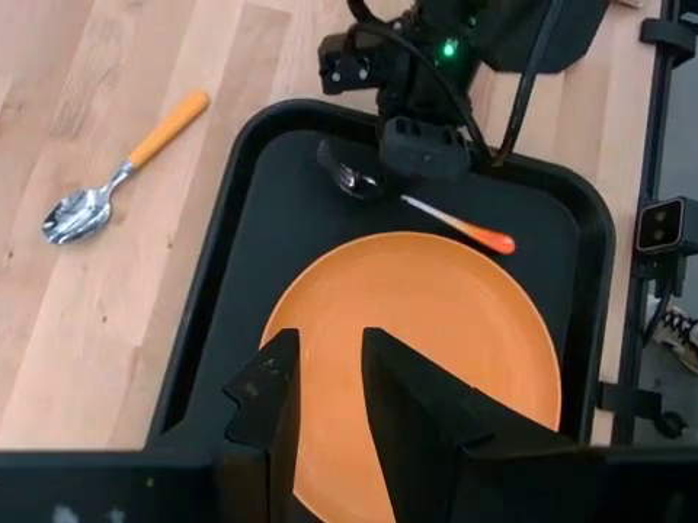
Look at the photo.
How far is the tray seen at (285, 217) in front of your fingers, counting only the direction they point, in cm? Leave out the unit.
32.0
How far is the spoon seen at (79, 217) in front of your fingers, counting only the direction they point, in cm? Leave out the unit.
29.2
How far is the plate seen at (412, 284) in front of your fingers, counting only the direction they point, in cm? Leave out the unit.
28.8
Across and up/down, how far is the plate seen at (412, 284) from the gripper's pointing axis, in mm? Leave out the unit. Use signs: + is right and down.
90, 101
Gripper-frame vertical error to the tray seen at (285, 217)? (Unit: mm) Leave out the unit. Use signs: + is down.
49
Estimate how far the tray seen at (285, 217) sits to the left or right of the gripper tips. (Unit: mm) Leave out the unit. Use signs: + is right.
-22
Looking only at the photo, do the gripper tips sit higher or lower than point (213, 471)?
higher
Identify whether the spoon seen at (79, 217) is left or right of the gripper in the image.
left
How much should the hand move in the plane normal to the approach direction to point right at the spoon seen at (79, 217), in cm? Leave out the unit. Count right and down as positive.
-19.7, 4.2
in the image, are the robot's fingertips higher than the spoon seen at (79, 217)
no
